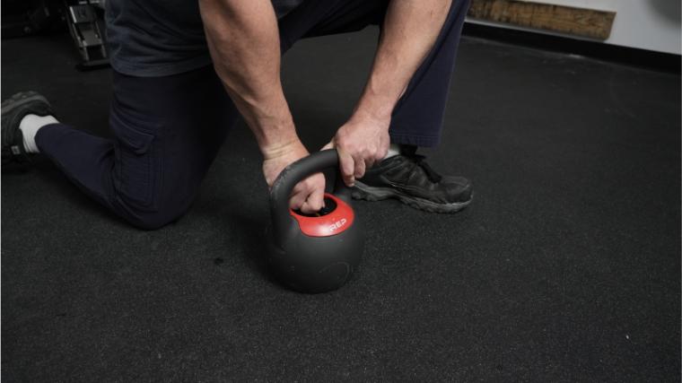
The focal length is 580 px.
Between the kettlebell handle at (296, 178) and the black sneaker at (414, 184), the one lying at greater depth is the black sneaker.
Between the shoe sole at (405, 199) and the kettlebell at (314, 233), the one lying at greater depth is the shoe sole.
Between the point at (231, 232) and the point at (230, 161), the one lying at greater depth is the point at (230, 161).
